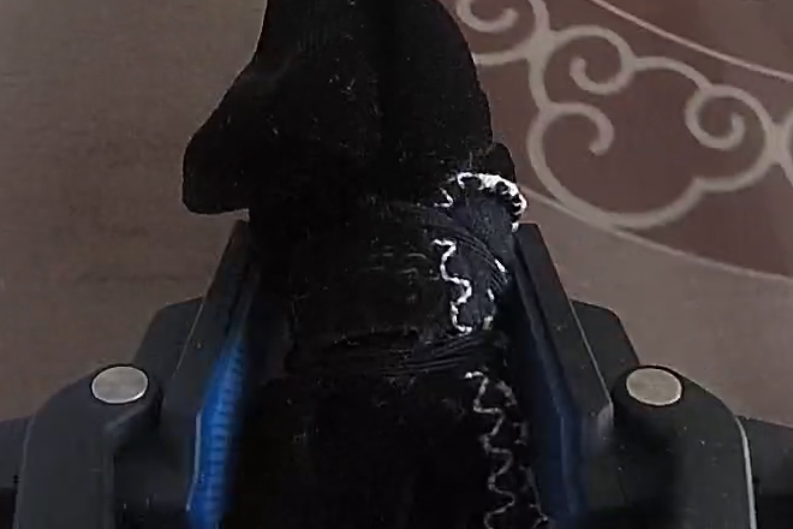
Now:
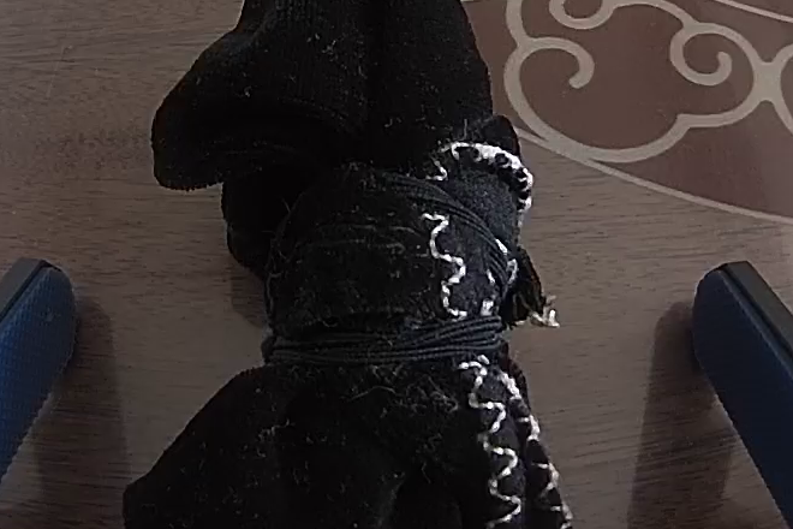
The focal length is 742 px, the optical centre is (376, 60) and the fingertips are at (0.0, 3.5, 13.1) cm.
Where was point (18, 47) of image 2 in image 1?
[48, 105]
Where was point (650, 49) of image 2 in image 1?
[667, 113]
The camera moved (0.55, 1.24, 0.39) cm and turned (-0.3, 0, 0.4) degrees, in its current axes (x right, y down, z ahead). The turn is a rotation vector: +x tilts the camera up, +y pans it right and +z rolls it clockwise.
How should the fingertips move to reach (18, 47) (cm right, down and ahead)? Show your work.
Same point in image 1: (48, 105)
Lens distortion: too large to triangulate
Estimated depth: about 14.8 cm
Right of the camera: about -7.8 cm
Down from the camera: about -0.3 cm
Offset = (right, down, depth) - fingertips = (-7.8, -0.3, 14.8) - (0.0, 3.5, 13.1) = (-7.8, -3.8, 1.7) cm
Between the fingers? no
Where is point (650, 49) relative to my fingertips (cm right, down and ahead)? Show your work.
Same point in image 1: (667, 113)
Lens distortion: significant, but it mostly cancels in the depth
Corrected for the turn = (667, 113) rotated by (0.3, 0, -0.4) degrees = (667, 107)
Disparity in y = 107 - 49 = 58 px
Pixels from centre = 107 - 60 = 47 px
Depth = (focal length * move down - pixels from centre * move ahead) / disparity = (742 * 1.24 - 47 * 0.39) / 58 = (920.08 - 18.33) / 58 = 901.75 / 58 = 15.5 cm
Right of the camera: about 6.0 cm
Down from the camera: about -0.2 cm
Offset = (right, down, depth) - fingertips = (6.0, -0.2, 15.5) - (0.0, 3.5, 13.1) = (6.0, -3.7, 2.4) cm
Between the fingers? no
